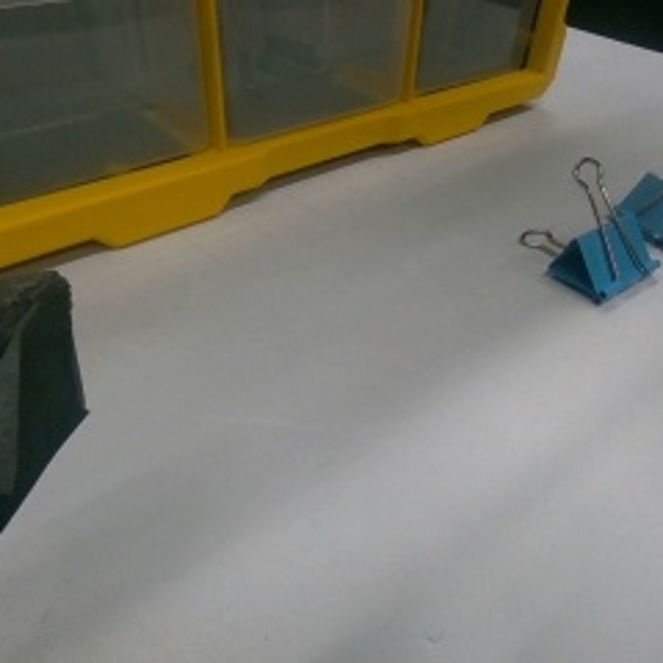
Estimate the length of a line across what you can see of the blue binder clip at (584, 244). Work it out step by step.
True span ≈ 4.0 cm
Edges: (551, 275), (618, 214)
Span in the image = √((618 - 551)² + (275 - 214)²) = 91 px
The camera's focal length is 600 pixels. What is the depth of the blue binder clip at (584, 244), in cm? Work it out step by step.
Depth = focal length · true span / span in the image = 600 · 4.0 / 91 = 26.4 cm
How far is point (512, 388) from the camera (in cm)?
20.0
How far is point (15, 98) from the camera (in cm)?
20.5
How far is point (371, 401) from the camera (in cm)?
19.1
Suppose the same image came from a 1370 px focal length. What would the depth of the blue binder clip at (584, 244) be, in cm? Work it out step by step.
Depth = focal length · true span / span in the image = 1370 · 4.0 / 91 = 60.2 cm
